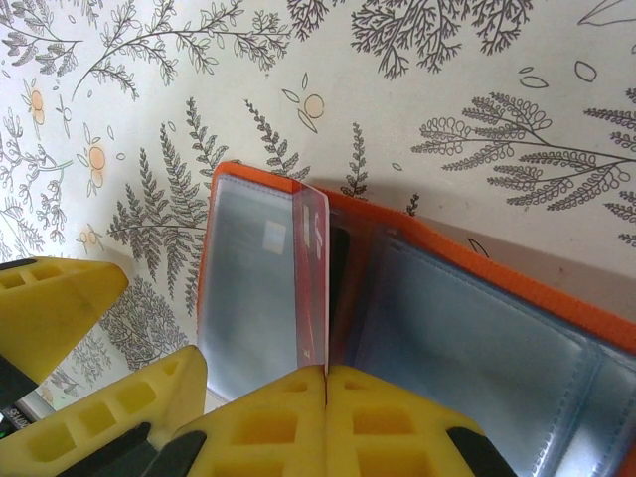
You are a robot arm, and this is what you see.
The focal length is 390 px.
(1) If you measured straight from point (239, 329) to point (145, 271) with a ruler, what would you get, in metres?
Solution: Around 0.062 m.
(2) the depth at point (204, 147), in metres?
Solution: Around 0.151 m.
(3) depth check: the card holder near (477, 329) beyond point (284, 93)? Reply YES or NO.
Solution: NO
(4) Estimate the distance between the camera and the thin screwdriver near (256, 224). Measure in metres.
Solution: I don't see a thin screwdriver.
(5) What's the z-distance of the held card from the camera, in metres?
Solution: About 0.127 m from the camera.
